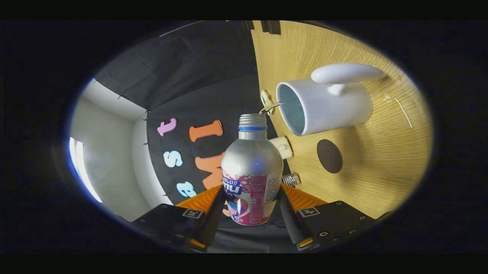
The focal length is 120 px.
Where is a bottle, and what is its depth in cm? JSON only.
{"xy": [251, 159], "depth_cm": 10.2}
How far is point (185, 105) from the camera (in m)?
0.764
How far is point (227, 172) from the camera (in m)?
0.109
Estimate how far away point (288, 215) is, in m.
0.079
